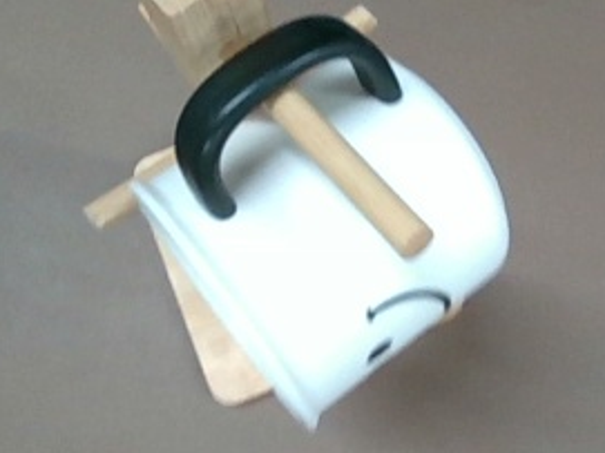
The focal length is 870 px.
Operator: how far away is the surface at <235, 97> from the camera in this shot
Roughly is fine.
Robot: approximately 213mm
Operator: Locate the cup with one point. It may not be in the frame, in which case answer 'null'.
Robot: <349, 259>
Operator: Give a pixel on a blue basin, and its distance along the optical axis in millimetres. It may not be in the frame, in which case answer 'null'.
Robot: null
